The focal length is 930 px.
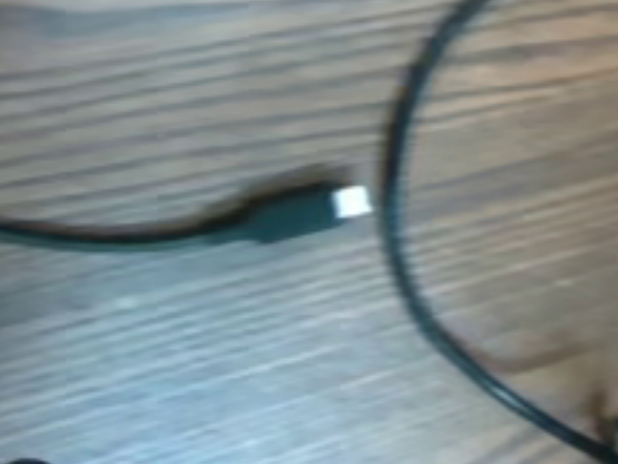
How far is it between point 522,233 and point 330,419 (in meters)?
0.079

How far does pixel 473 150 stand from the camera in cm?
26.5

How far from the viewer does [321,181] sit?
258 mm

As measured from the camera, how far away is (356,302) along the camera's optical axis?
272 millimetres

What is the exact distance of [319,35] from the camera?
244 mm

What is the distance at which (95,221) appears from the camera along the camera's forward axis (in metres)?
0.247

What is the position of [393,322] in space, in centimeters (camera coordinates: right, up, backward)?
(2.6, -2.7, -27.8)

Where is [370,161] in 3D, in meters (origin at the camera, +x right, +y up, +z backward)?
(0.018, 0.019, -0.259)

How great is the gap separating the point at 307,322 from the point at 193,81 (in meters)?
0.075

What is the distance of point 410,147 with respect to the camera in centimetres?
26.1

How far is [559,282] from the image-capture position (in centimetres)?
28.8

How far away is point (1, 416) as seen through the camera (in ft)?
0.848

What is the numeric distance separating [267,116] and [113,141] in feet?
0.123

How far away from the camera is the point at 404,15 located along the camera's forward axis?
0.811 ft

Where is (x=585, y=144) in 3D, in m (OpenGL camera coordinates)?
(0.084, 0.026, -0.274)

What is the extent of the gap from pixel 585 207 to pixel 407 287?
6.2 cm

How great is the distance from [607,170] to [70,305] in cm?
15.7

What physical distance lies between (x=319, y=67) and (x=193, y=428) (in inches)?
4.16
